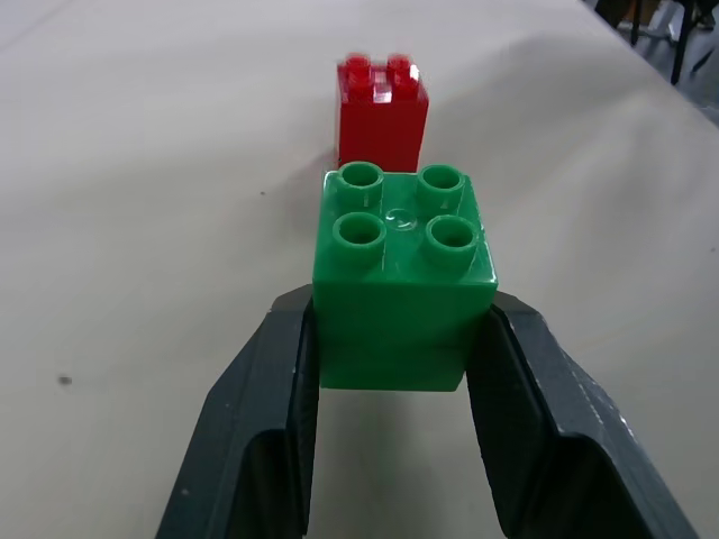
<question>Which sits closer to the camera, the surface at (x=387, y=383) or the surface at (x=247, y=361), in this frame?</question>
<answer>the surface at (x=247, y=361)</answer>
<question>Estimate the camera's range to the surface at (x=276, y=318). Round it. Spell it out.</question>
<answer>eight centimetres</answer>
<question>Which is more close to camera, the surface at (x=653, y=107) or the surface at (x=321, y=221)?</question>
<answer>the surface at (x=321, y=221)</answer>
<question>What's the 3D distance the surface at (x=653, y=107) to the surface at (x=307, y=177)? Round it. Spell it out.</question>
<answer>nineteen centimetres</answer>
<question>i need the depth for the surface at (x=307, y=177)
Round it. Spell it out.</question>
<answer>eighteen centimetres</answer>
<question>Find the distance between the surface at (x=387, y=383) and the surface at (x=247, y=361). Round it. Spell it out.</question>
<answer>four centimetres</answer>
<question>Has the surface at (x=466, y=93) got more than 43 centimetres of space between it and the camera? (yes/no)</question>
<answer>no</answer>
